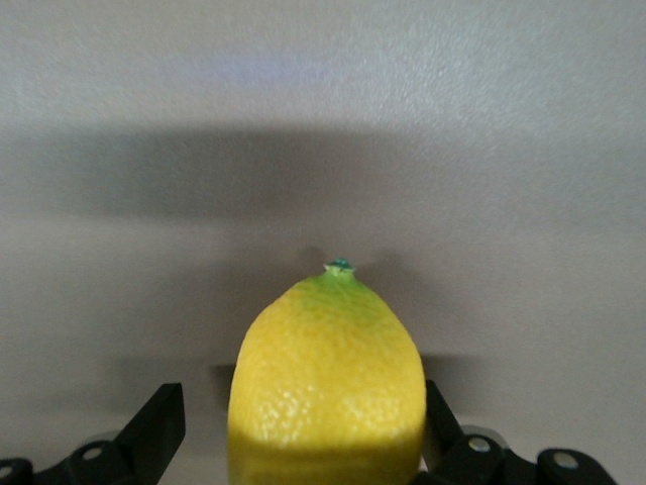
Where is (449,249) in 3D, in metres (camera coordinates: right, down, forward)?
(0.044, 0.002, 0.139)

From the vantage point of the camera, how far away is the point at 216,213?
0.457 feet

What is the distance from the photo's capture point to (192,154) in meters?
0.134

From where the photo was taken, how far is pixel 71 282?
0.149 metres

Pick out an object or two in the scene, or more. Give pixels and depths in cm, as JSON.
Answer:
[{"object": "lemon", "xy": [325, 379], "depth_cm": 9.7}]

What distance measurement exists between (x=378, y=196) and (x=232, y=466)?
0.093 m

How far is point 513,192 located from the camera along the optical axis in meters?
0.133

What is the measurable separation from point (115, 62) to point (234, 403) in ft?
0.373

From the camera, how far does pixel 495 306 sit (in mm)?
145

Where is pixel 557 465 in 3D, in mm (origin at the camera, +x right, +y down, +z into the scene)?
(56, 54, 94)

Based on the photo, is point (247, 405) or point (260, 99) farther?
point (260, 99)

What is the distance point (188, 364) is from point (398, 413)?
9.4 centimetres

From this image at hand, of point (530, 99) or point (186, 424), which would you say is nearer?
point (530, 99)

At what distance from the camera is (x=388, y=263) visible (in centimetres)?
14.2

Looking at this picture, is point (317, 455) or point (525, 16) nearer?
point (317, 455)

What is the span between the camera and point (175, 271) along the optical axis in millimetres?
146

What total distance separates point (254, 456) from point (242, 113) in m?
0.102

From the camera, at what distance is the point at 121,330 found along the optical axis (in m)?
0.154
